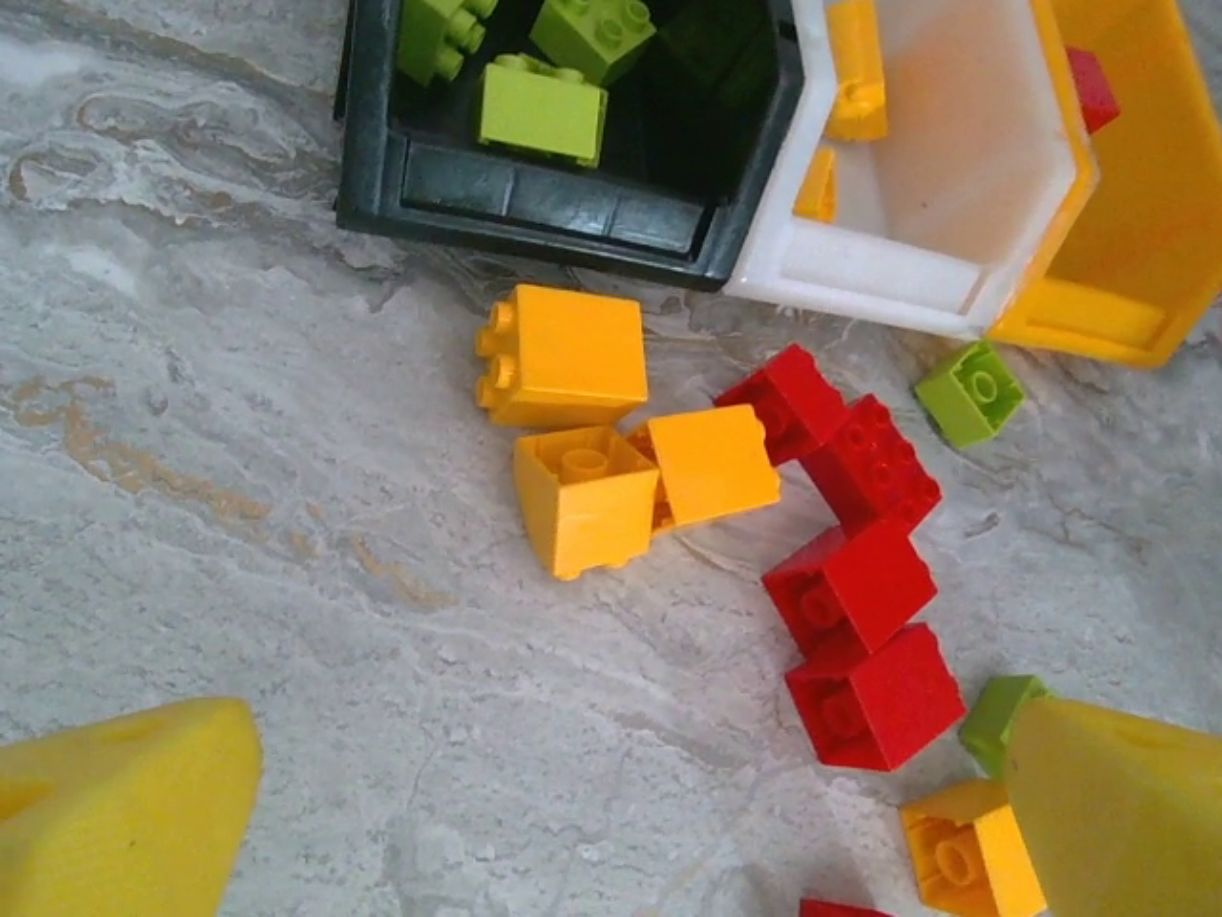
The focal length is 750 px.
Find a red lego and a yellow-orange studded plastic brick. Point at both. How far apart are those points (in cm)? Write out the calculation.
Red lego: at (875, 711), depth ~ 22.1 cm
Yellow-orange studded plastic brick: at (562, 352), depth ~ 20.8 cm
Gap in the image plane ~ 13.9 cm
Depth gap = 22.1 - 20.8 = 1.3 cm
Straight-line distance = sqrt(gap in the image plane**2 + depth gap**2) = sqrt(13.9**2 + 1.3**2) = 14.0 cm
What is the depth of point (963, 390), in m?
0.291
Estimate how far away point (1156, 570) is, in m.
0.351
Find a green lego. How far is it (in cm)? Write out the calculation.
Pixel: (592, 37)
Edge pixels: (535, 42), (646, 42)
Size in the image = 646 - 535 = 111 px
Real size ~ 4.0 cm
Depth = focal length * real size / size in the image = 750 * 4.0 / 111 = 27.0 cm
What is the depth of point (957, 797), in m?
0.250
